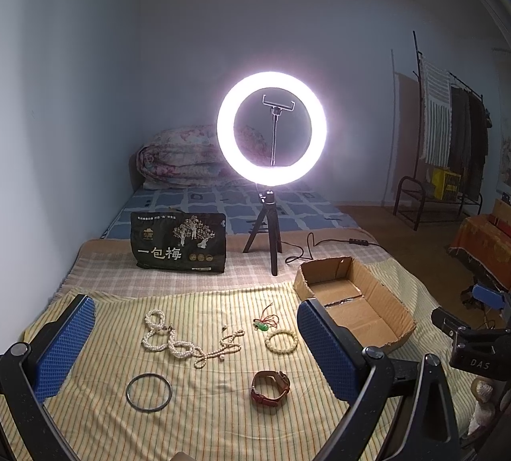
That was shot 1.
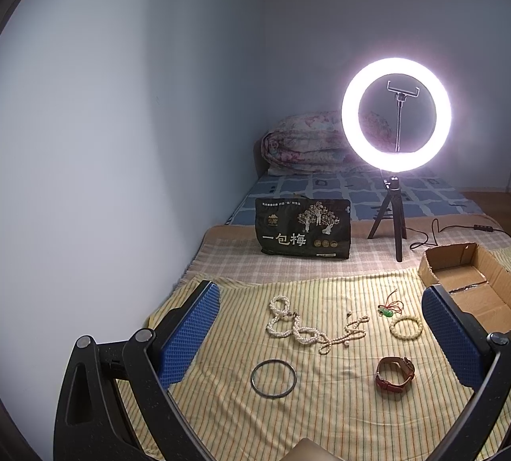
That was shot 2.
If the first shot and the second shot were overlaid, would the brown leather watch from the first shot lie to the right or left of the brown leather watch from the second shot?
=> Left.
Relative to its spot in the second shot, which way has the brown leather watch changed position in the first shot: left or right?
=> Left.
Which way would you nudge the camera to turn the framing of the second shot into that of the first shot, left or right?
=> Right.
